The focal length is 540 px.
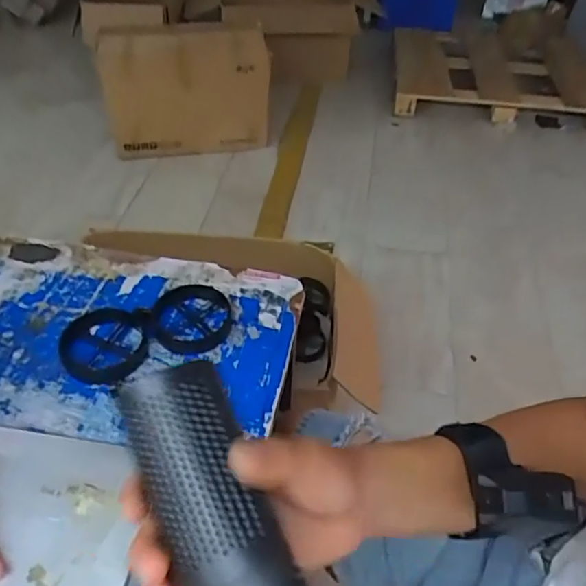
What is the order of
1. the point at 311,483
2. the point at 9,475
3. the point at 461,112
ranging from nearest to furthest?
the point at 311,483 < the point at 9,475 < the point at 461,112

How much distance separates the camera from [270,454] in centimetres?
25.0

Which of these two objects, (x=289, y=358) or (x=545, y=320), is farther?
(x=545, y=320)

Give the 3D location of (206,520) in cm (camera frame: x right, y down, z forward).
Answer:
(-3.8, 9.9, 23.7)

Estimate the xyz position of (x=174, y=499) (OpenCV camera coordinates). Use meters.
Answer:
(-0.053, 0.092, 0.242)

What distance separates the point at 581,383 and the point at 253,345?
1.454 meters

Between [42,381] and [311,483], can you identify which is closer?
[311,483]

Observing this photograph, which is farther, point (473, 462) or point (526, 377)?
point (526, 377)

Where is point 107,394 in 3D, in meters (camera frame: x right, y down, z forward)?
(-0.212, 0.116, 0.622)

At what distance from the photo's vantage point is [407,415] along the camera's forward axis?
1.434m

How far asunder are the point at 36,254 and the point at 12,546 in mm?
527

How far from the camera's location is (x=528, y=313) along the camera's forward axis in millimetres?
1822

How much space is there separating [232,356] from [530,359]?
1.319 meters

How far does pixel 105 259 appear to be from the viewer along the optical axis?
786 millimetres

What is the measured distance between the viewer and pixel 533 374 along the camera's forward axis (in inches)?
66.21

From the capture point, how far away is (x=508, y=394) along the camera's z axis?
5.262ft

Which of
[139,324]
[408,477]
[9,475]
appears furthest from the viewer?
[139,324]

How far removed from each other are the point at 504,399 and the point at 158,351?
1.235m

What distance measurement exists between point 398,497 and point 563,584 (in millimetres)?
157

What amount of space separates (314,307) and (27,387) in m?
0.884

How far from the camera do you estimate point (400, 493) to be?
0.326 metres

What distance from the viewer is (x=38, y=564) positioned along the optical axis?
1.150ft

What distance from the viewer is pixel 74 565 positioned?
350 millimetres
